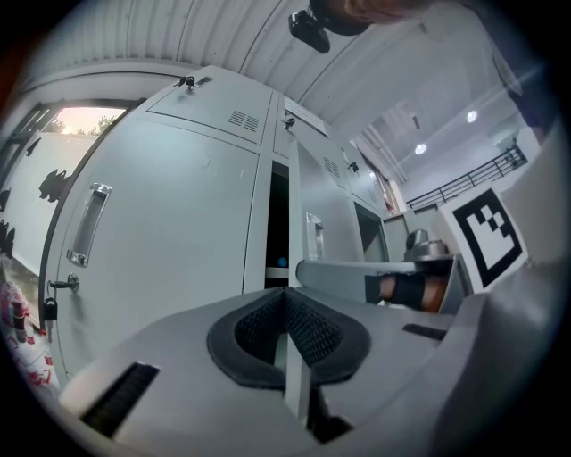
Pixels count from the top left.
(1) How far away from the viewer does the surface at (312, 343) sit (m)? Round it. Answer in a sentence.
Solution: The estimated depth of the surface at (312, 343) from the camera is 0.07 metres.
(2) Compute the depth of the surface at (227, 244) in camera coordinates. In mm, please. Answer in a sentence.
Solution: Looking through the camera, the surface at (227, 244) is about 169 millimetres away.
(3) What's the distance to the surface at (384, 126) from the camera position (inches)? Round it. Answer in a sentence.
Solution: The camera is separated from the surface at (384, 126) by 112 inches.
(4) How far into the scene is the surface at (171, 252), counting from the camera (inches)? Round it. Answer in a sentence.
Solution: The distance from the camera to the surface at (171, 252) is 5 inches.
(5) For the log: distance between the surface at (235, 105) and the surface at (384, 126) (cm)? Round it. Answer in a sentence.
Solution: The surface at (235, 105) and the surface at (384, 126) sit about 475 centimetres from each other.
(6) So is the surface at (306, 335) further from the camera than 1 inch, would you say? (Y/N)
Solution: Y.
